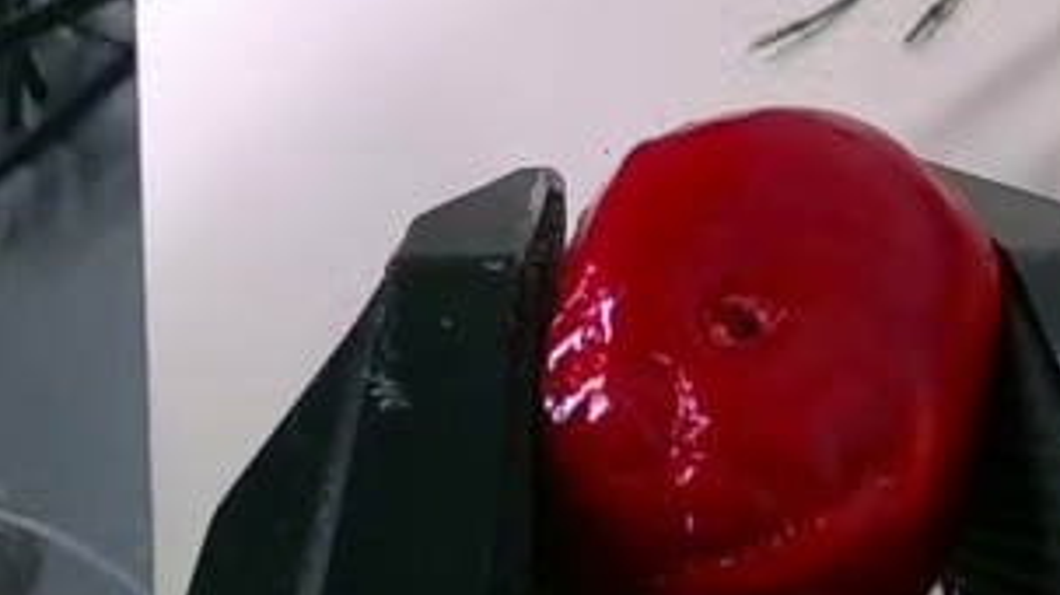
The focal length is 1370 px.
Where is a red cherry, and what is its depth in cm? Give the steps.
Position in the image: (774, 309)
Edge pixels: (548, 369), (978, 431)
Span in pixels = √((978 - 548)² + (431 - 369)²) = 434 px
Physical span ≈ 2.2 cm
Distance = focal length · physical span / span in pixels = 1370 · 2.2 / 434 = 6.9 cm
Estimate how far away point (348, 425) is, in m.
0.065
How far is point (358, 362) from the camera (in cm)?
6.8
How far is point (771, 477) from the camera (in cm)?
6.7
